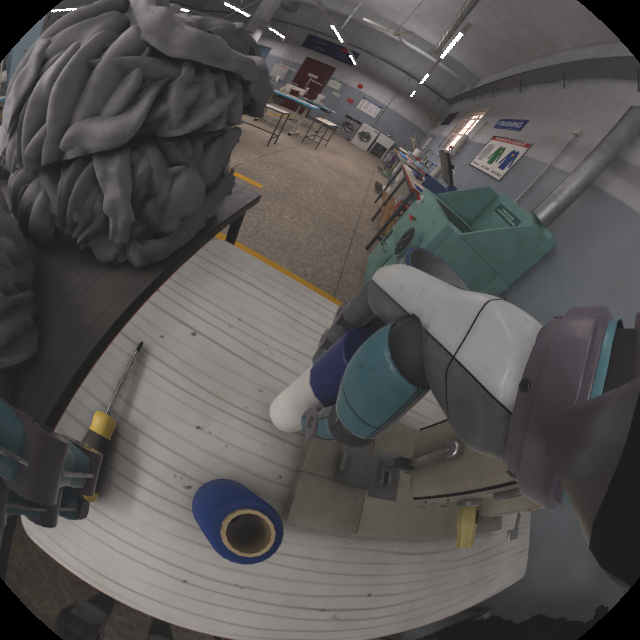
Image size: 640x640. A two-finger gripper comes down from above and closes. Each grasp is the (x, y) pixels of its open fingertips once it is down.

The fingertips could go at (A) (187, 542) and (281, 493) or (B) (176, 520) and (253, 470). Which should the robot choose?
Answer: A

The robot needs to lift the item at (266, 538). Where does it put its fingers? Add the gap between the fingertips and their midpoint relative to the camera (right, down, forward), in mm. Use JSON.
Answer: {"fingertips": [[198, 546], [273, 494]], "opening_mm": 74, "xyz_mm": [-60, 147, 131]}

